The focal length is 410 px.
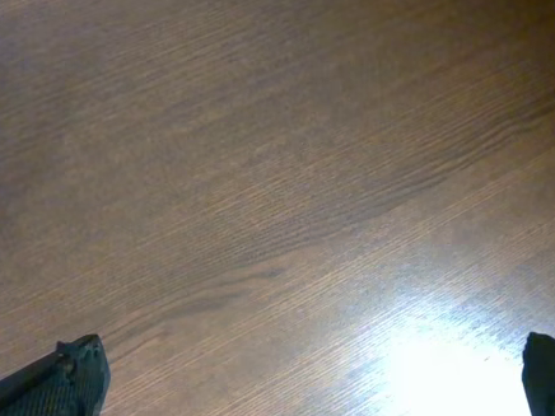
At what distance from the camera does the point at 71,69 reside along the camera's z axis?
33.0cm

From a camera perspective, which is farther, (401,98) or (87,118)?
(401,98)

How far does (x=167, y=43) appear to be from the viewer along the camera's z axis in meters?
0.341

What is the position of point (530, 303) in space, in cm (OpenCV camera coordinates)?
(22.6, 8.5, 35.2)

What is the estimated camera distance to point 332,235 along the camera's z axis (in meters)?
0.339

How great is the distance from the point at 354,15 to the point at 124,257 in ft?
0.926

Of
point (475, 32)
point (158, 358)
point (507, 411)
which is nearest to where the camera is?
point (158, 358)

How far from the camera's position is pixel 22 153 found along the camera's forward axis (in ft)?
1.046

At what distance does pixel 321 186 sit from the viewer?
34.2cm

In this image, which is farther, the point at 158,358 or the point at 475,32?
the point at 475,32

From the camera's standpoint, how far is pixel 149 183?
327 mm

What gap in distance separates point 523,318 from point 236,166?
28.4cm

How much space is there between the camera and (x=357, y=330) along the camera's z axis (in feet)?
1.089

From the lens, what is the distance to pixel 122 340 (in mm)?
312

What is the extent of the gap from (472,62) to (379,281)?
22.3cm

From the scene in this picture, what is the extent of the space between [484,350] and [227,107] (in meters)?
0.300

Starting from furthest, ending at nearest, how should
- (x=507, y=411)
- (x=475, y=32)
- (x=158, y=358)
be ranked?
(x=475, y=32) → (x=507, y=411) → (x=158, y=358)

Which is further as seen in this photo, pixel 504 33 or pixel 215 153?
pixel 504 33

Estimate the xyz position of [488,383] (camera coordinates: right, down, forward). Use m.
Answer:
(0.181, 0.150, 0.340)

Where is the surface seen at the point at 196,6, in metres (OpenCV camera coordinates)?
(-0.067, -0.168, 0.348)

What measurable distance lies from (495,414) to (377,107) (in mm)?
282

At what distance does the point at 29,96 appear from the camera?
1.063 feet

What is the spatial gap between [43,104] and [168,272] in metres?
0.159
